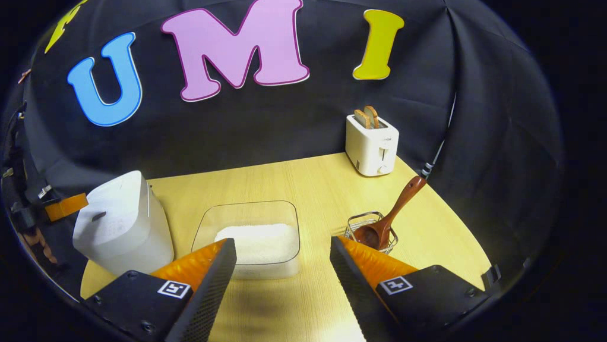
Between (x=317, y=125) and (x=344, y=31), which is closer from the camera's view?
(x=344, y=31)

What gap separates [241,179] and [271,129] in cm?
22.6

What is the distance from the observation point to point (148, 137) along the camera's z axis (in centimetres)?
45.6

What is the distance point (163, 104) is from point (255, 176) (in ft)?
1.354

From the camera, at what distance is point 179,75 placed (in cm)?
35.2

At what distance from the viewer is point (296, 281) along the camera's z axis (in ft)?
1.059

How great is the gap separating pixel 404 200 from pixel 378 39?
20.99 inches

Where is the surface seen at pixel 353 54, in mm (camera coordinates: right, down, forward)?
(167, -388, 460)

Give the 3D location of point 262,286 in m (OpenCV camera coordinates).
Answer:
(-0.070, 0.264, 0.310)

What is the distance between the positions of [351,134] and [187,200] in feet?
2.045

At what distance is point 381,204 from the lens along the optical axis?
0.501 metres

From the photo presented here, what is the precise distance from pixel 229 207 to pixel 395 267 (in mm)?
377

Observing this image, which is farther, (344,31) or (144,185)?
(344,31)

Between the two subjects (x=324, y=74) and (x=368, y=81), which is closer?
(x=324, y=74)

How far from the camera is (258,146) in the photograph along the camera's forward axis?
638mm

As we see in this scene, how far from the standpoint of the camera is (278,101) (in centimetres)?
52.2

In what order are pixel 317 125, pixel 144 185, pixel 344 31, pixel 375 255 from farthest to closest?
pixel 317 125 → pixel 344 31 → pixel 144 185 → pixel 375 255

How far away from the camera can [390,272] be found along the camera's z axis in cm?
8.9

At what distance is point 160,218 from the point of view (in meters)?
0.362

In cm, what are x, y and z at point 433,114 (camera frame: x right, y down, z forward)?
(54.3, -24.4, 61.9)

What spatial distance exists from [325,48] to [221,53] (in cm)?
28.2

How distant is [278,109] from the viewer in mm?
547

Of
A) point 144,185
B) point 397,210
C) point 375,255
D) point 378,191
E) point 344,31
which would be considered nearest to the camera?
point 375,255
